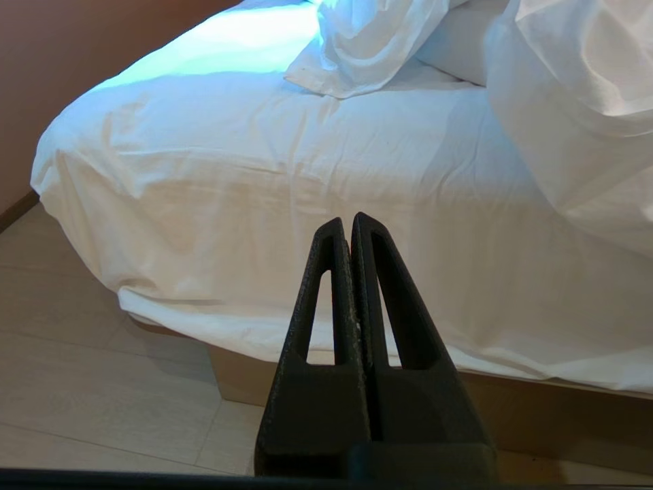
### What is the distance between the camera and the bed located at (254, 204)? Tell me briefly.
49.6 cm.

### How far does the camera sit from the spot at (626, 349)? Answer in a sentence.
It's roughly 48.3 cm from the lens.

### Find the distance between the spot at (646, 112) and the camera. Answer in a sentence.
The camera is 22.5 cm from the spot at (646, 112).

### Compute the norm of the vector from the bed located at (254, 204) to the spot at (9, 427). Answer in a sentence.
They're about 71.8 cm apart.

